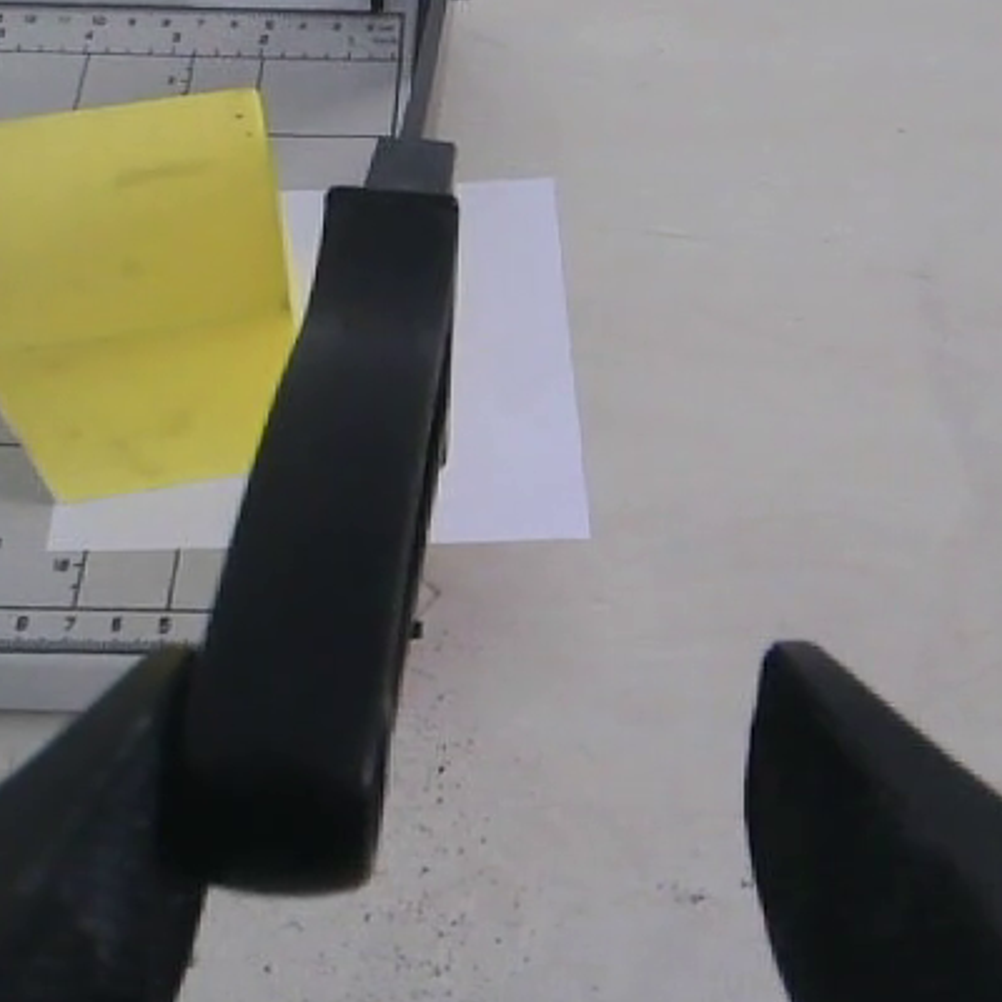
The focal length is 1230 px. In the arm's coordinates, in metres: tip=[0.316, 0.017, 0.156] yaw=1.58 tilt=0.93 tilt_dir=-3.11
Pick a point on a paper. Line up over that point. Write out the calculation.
Paper: at (129, 289)
Going straight down, the gripper lands at: (490, 981)
Error right in the image: about -0.069 m
Error up in the image: about 0.108 m
Image right, in the arm's axes = (cos(yaw), sin(yaw)) = (cos(1.58), sin(1.58)) = (-0.009, 1.000)
Image up, in the arm's axes = (-sin(yaw), cos(yaw)) = (-1.000, -0.009)
Move = error right * image right + error up * image up = -0.069 * (-0.009, 1.000) + 0.108 * (-1.000, -0.009) = (-0.107, -0.070) m
Goal = tip + move = (0.316, 0.017) + (-0.107, -0.070) = (0.209, -0.053) m
Distance to move = sqrt((-0.107)^2 + (-0.070)^2) = 0.128 m
Lined up before moving (within 0.02 m)? 0.128 >= 0.02, so no
